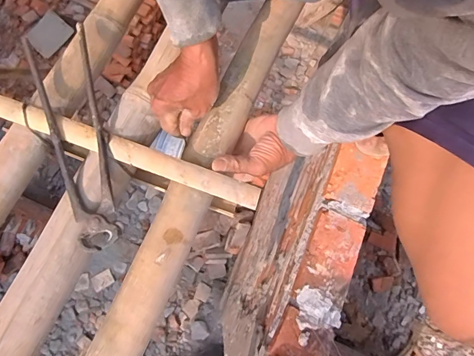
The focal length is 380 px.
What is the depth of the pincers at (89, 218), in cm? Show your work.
Opposite edges: (77, 26), (119, 232)
Physical size ~ 26.8 cm
Size in the image = sqrt((119 - 77)**2 + (232 - 26)**2) = 210 px
Depth = focal length * physical size / size in the image = 380 * 26.8 / 210 = 48.5 cm
